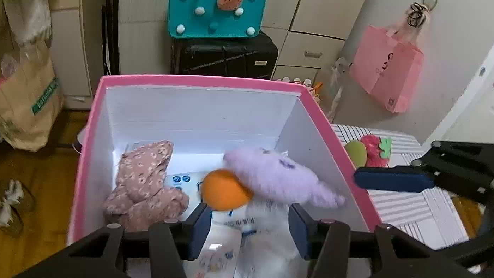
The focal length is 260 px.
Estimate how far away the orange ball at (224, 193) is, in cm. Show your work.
True size ≈ 4.0 cm
Edges: (206, 175), (238, 208)
Size in the image = √((238 − 206)² + (208 − 175)²) = 46 px
Depth = focal length × true size ÷ size in the image = 260 × 4.0 ÷ 46 = 22.6 cm
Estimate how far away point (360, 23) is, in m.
1.056
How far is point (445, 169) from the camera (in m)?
0.132
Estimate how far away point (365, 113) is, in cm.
108.1
